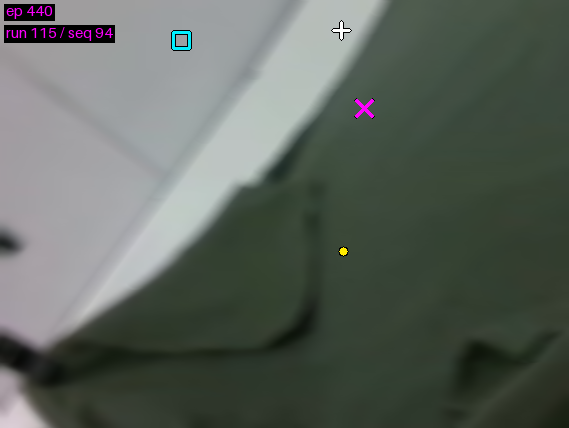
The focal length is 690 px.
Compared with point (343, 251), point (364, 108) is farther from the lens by 119 millimeters.
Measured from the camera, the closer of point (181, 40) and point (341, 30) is point (341, 30).
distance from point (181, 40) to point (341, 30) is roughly 271 millimeters
